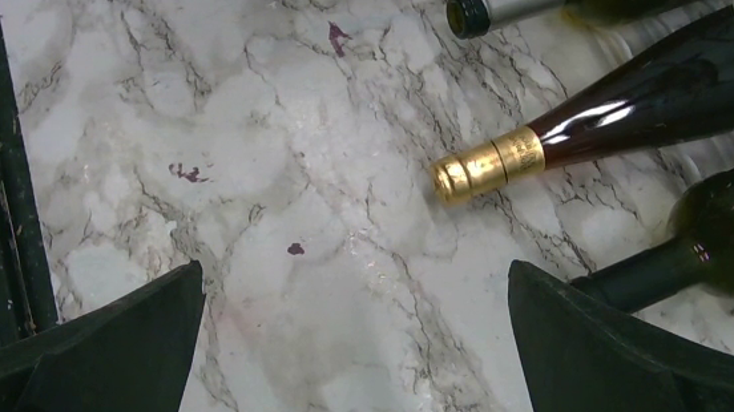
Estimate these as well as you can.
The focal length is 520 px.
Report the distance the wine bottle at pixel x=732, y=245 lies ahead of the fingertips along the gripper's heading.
3.0 in
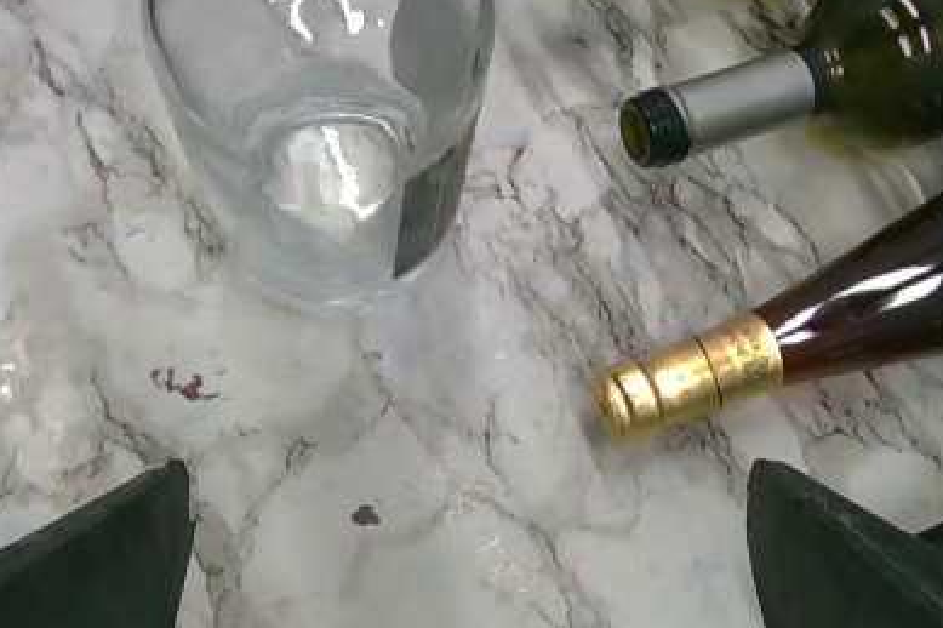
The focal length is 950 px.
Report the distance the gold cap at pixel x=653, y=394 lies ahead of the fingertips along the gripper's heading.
4.8 in
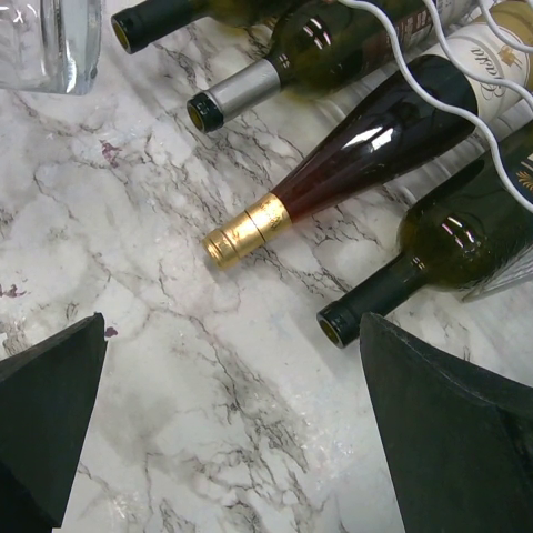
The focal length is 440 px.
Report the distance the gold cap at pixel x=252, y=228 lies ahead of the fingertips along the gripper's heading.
5.5 in
